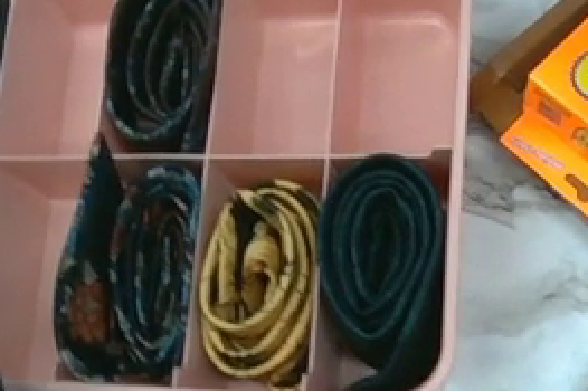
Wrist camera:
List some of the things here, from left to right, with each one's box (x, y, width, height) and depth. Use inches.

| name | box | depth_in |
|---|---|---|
| dark patterned rolled tie | [54, 141, 145, 241] | 16.6 |
| yellow rolled tie | [199, 179, 121, 212] | 16.3 |

